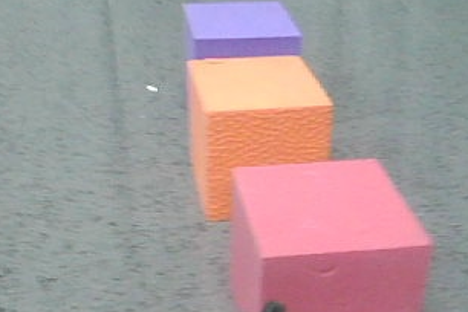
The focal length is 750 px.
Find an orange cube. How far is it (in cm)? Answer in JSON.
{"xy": [259, 109], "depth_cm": 34.4}
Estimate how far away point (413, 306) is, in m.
0.271
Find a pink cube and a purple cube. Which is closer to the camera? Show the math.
Pink cube: at (331, 243), depth ≈ 25.5 cm
Purple cube: at (225, 28), depth ≈ 42.5 cm
Compare the depths: 25.5 < 42.5
Answer: pink cube
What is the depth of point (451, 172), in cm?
42.0
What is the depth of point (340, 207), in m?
0.274
